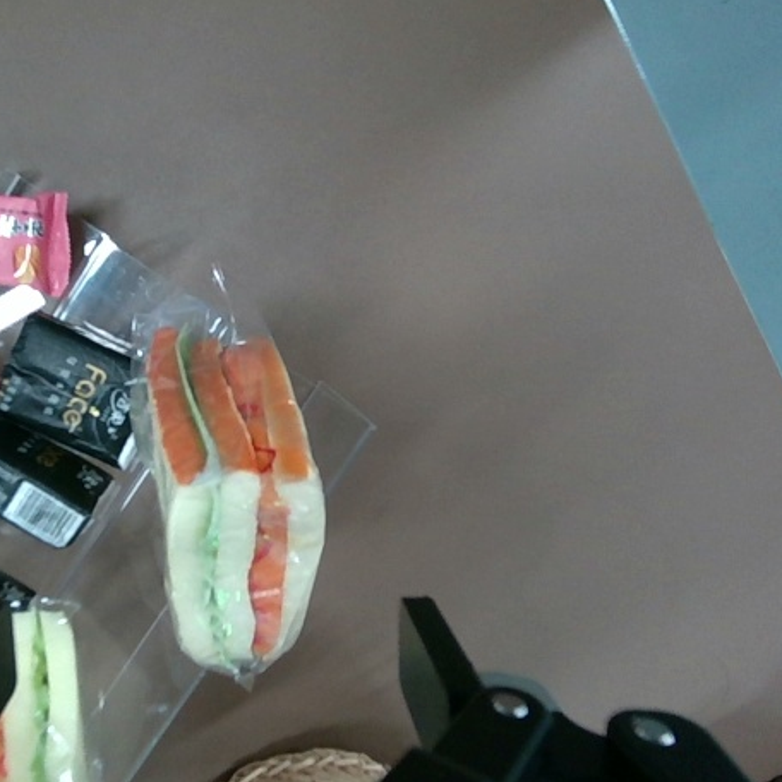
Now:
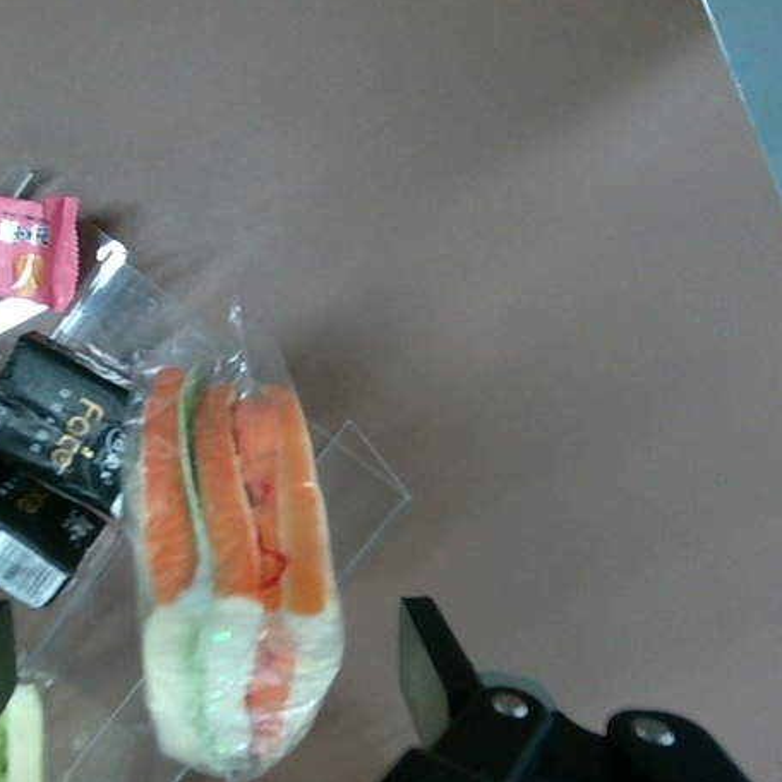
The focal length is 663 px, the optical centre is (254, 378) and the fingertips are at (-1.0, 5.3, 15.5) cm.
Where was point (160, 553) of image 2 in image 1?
[176, 452]
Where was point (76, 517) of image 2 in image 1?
[87, 470]
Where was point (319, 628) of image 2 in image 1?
[305, 494]
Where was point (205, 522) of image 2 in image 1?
[209, 430]
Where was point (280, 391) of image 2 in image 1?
[260, 340]
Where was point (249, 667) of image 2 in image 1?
[251, 544]
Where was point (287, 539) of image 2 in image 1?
[275, 438]
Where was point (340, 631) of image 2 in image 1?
[321, 500]
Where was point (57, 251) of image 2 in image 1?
[51, 241]
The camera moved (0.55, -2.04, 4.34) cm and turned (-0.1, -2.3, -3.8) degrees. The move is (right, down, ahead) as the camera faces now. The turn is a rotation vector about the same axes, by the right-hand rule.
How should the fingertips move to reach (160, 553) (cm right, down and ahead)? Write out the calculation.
In image 1: (176, 452)
Lens distortion: small
Without the rotation = (176, 452) rotated by (0.1, 2.3, 3.8) degrees = (198, 446)
Parallax in y = 446 - 553 = -107 px
Pixels from centre = 446 - 378 = 68 px
Depth = (focal length × move down - pixels from centre × move ahead) / parallax = (663 × (-2.04) - 68 × 4.34) / (-107) = (-1352.52 - 295.12) / (-107) = -1647.64 / (-107) = 15.4 cm
Right of the camera = (x - centre x) × depth / focal length = (160 - 254) × 15.4 / 663 = -2.2 cm
Down from the camera = (y - centre y) × depth / focal length = (553 - 378) × 15.4 / 663 = 4.1 cm
From the fingertips = (right, down, depth) - fingertips = (-2.2, 4.1, 15.4) - (-1.0, 5.3, 15.5) = (-1.2, -1.2, -0.1) cm
Between the fingers? maybe
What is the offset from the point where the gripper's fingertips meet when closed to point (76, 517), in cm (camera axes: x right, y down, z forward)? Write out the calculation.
In image 1: (87, 470)
Lens distortion: small
Without the rotation = (87, 470) rotated by (0.1, 2.3, 3.8) degrees = (109, 458)
Parallax in y = 458 - 517 = -59 px
Pixels from centre = 458 - 378 = 80 px
Depth = (focal length × move down - pixels from centre × move ahead) / parallax = (663 × (-2.04) - 80 × 4.34) / (-59) = (-1352.52 - 347.2) / (-59) = -1699.72 / (-59) = 28.8 cm
Right of the camera = (x - centre x) × depth / focal length = (76 - 254) × 28.8 / 663 = -7.7 cm
Down from the camera = (y - centre y) × depth / focal length = (517 - 378) × 28.8 / 663 = 6.0 cm
From the fingertips = (right, down, depth) - fingertips = (-7.7, 6.0, 28.8) - (-1.0, 5.3, 15.5) = (-6.7, 0.7, 13.3) cm
Between the fingers? no
